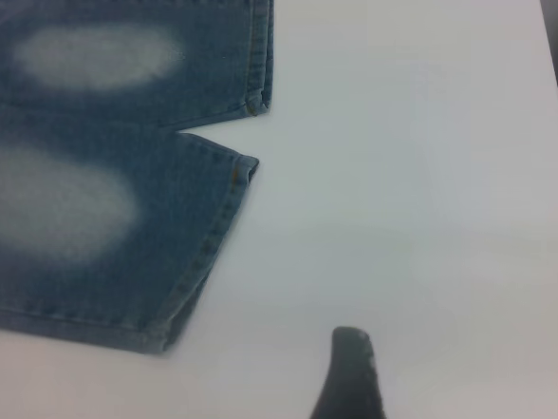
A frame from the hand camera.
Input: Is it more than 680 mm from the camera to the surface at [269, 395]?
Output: No
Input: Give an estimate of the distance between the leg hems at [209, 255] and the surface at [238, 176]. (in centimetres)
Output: 8.1 cm
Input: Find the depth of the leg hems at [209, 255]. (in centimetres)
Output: 46.8 cm
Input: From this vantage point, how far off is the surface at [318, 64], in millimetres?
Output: 584 mm
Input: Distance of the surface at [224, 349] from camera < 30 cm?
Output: No
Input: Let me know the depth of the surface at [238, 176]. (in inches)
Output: 20.0 in
